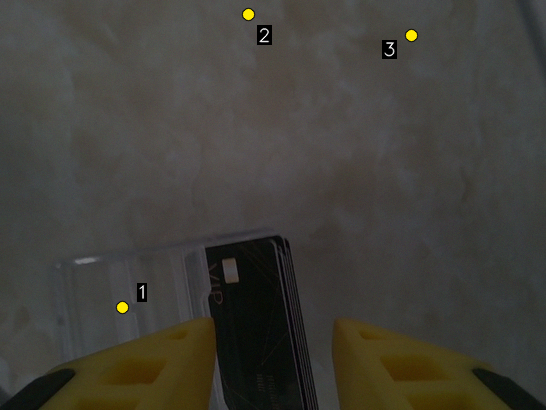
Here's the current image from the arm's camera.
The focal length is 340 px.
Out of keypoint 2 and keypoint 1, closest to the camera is keypoint 1.
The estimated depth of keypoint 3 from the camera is 26 cm.
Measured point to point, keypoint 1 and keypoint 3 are 29 cm apart.
